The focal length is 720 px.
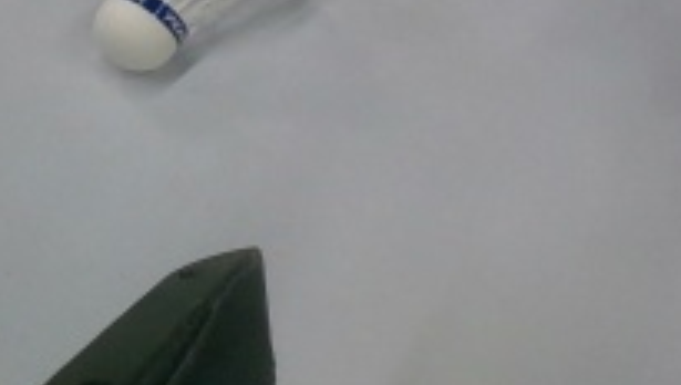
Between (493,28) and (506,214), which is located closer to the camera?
(506,214)

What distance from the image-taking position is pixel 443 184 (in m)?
0.268

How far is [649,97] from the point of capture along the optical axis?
311mm

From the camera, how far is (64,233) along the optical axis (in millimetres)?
234

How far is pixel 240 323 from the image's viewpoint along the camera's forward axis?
0.090 metres

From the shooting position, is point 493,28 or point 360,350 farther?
point 493,28

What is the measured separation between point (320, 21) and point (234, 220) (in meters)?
0.096

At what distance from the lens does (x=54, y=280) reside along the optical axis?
0.742 ft

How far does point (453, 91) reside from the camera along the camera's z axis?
292mm

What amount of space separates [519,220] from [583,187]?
1.39 inches

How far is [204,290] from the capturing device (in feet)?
0.284

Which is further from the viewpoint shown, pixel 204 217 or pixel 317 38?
pixel 317 38

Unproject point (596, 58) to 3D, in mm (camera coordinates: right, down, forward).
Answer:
(116, -62, 318)

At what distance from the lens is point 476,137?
0.282 metres

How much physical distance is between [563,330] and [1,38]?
0.700 feet

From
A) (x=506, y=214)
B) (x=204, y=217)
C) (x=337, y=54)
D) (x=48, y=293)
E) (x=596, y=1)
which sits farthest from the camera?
(x=596, y=1)

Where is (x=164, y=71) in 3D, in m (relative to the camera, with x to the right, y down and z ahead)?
(-0.059, -0.042, 0.271)

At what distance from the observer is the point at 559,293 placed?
9.92 inches

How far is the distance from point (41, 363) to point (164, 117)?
90 millimetres

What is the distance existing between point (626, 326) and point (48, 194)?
19.8cm

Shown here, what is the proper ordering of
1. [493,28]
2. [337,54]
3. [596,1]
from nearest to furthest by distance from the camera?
1. [337,54]
2. [493,28]
3. [596,1]

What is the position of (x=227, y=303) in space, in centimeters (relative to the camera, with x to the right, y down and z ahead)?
(-1.3, 1.3, 8.7)
